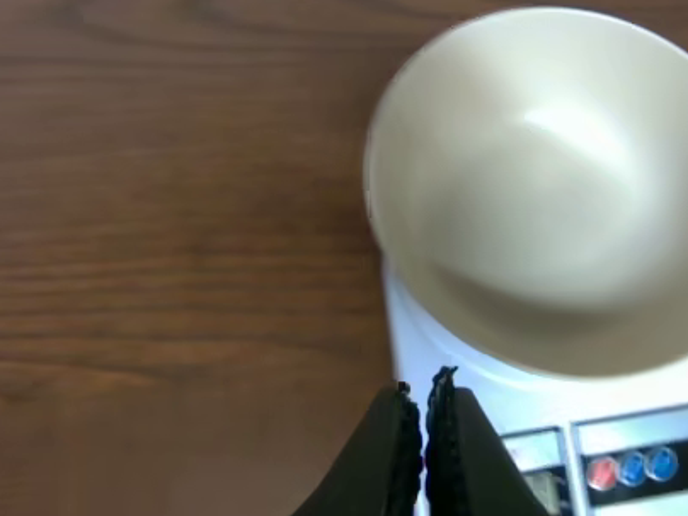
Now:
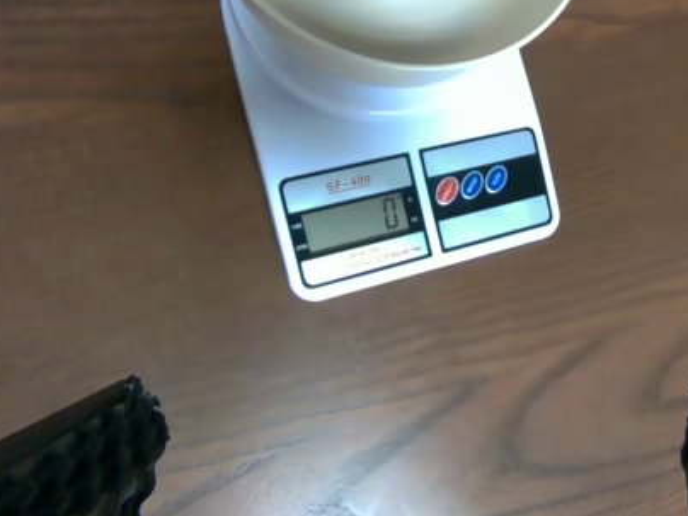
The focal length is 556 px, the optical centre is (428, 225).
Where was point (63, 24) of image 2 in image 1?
[246, 271]
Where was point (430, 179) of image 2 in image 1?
[583, 458]
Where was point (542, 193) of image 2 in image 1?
out of view
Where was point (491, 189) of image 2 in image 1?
[655, 476]
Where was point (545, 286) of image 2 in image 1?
out of view
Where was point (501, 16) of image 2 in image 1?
[667, 289]
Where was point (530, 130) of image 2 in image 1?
out of view
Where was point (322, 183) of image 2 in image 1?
hidden
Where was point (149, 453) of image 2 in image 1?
on the gripper
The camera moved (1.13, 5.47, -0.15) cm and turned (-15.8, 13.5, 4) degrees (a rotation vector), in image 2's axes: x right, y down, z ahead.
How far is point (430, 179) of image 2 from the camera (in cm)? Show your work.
Same point in image 1: (583, 458)
Lens distortion: small
Without the rotation = (583, 458) rotated by (15.8, -13.5, -4) degrees = (451, 281)
Shift in y = 281 - 179 = 102 px
Pixels from centre = 281 - 225 = 56 px
Depth = (focal length * move down - pixels from centre * move ahead) / shift = (556 * 5.47 - 56 * (-0.15)) / 102 = (3041.32 - (-8.4)) / 102 = 3049.72 / 102 = 29.9 cm
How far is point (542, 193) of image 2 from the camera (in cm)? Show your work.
Same point in image 1: out of view, so can't triangulate
Depth by eye: about 30.9 cm
